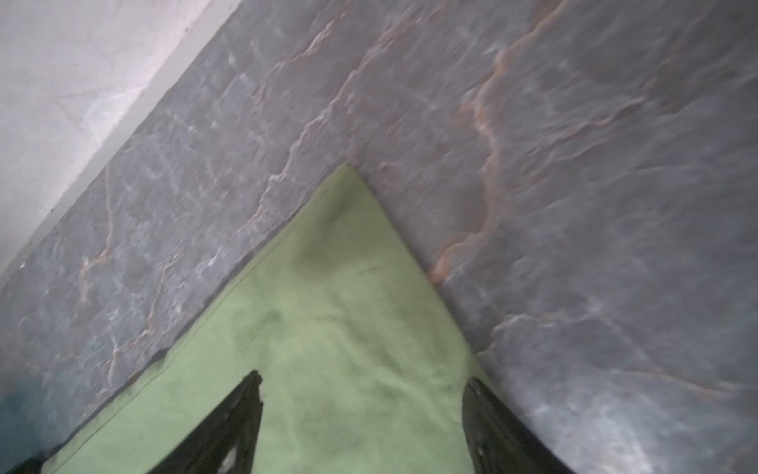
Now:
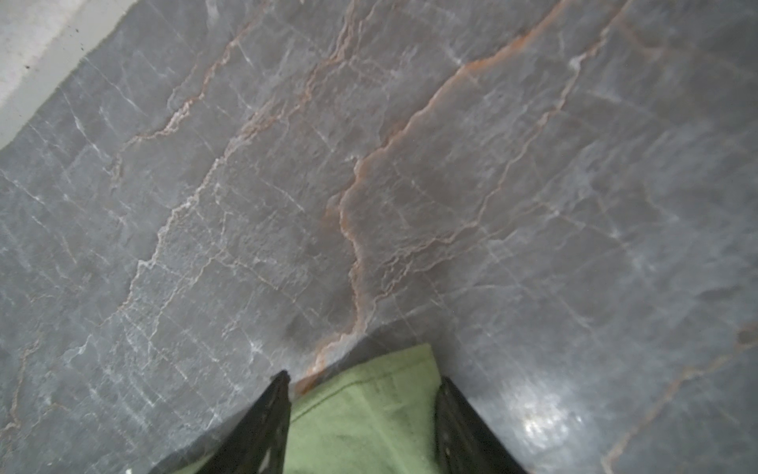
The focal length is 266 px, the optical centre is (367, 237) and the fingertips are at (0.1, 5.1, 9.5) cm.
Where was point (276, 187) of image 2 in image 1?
[409, 89]
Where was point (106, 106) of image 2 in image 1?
[257, 38]
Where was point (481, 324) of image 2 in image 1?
[643, 213]
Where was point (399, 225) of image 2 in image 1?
[543, 112]
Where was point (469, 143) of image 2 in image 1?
[635, 12]
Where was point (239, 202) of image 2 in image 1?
[371, 108]
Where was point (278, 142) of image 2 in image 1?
[415, 45]
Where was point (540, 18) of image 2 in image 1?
out of view
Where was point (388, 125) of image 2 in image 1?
[537, 9]
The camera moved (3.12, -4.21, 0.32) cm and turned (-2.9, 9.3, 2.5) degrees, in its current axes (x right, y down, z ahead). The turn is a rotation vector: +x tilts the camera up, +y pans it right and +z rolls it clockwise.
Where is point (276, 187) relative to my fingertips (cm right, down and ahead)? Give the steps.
Match in image 1: (409, 89)
Lens distortion: small
Corrected for the turn = (409, 89) rotated by (2.9, -9.3, -2.5) degrees = (359, 72)
Disparity in y = 72 - 187 = -115 px
Pixels from centre = 72 - 237 = -165 px
Depth = (focal length * move down - pixels from centre * move ahead) / disparity = (266 * (-4.21) - (-165) * 0.32) / (-115) = (-1119.86 - (-52.8)) / (-115) = -1067.06 / (-115) = 9.3 cm
Right of the camera = (x - centre x) * depth / focal length = (276 - 367) * 9.3 / 266 = -3.2 cm
Down from the camera = (y - centre y) * depth / focal length = (187 - 237) * 9.3 / 266 = -1.7 cm
Offset = (right, down, depth) - fingertips = (-3.2, -1.7, 9.3) - (0.1, 5.1, 9.5) = (-3.3, -6.8, -0.2) cm
Between the fingers? no
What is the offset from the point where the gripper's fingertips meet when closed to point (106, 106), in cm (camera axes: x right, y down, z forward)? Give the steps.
Match in image 1: (257, 38)
Lens distortion: small
Corrected for the turn = (257, 38) rotated by (2.9, -9.3, -2.5) degrees = (186, 3)
Disparity in y = 3 - 106 = -103 px
Pixels from centre = 3 - 237 = -234 px
Depth = (focal length * move down - pixels from centre * move ahead) / disparity = (266 * (-4.21) - (-234) * 0.32) / (-103) = (-1119.86 - (-74.88)) / (-103) = -1044.98 / (-103) = 10.1 cm
Right of the camera: about -9.9 cm
Down from the camera: about -4.7 cm
Offset = (right, down, depth) - fingertips = (-9.9, -4.7, 10.1) - (0.1, 5.1, 9.5) = (-10.0, -9.8, 0.6) cm
Between the fingers? no
